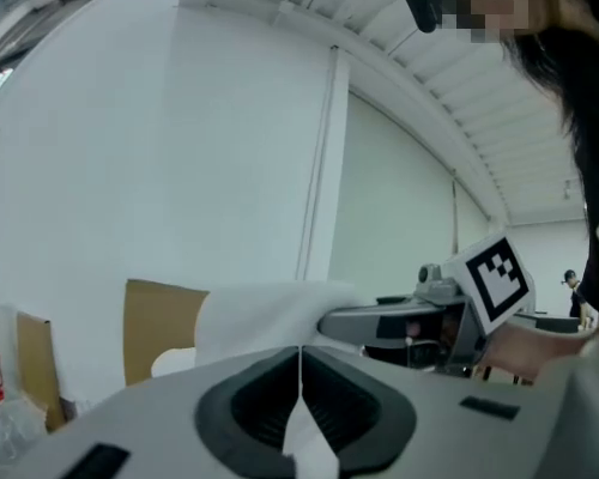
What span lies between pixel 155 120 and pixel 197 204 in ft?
1.31

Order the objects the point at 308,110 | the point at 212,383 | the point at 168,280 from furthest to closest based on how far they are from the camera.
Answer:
the point at 308,110, the point at 168,280, the point at 212,383

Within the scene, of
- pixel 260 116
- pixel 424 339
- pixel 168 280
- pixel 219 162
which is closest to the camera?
pixel 424 339

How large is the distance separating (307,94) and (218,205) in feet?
2.45

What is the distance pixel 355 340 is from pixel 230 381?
0.367ft

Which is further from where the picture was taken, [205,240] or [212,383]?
[205,240]

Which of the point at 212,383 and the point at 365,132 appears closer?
the point at 212,383

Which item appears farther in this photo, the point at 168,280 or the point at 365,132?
the point at 365,132

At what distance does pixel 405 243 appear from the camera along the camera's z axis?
122.8 centimetres

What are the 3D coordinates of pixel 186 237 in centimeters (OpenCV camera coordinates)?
(-36.5, -1.2, 52.8)

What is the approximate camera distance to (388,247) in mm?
1142

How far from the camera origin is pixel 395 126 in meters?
1.36

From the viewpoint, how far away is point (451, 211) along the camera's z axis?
165.2 centimetres

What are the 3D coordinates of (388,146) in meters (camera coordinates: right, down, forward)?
(0.694, -0.740, 1.270)

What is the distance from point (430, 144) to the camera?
1.50 meters

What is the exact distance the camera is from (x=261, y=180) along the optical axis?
0.66 meters

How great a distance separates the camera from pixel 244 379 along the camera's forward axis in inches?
2.39

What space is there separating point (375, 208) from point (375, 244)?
235 mm

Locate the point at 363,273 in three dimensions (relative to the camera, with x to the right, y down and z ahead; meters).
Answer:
(0.381, 0.199, 1.020)

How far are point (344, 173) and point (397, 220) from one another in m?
0.53

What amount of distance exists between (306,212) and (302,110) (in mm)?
518

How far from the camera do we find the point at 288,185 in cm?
70.2

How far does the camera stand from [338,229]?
965mm
